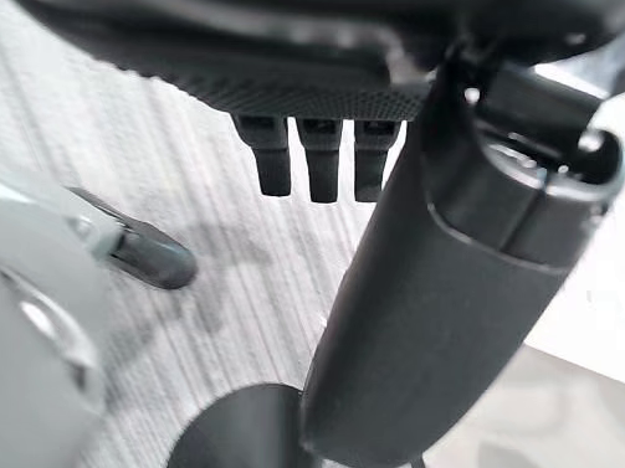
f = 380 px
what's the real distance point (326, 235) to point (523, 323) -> Going straight from point (326, 235) to point (523, 323) covers 58.0 centimeters.
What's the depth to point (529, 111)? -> The distance from the camera to point (529, 111) is 5.0 centimeters.
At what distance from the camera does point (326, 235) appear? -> The distance between the lens and point (326, 235) is 64.3 centimeters.
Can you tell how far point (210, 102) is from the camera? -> The distance between the lens and point (210, 102) is 7.9 centimeters.
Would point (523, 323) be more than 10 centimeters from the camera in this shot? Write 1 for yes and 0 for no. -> 0
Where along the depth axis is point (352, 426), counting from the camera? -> From the lens, point (352, 426) is about 8.5 centimeters away.
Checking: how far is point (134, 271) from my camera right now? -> The estimated depth of point (134, 271) from the camera is 55.4 centimeters.
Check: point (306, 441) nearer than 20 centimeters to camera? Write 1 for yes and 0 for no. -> 1
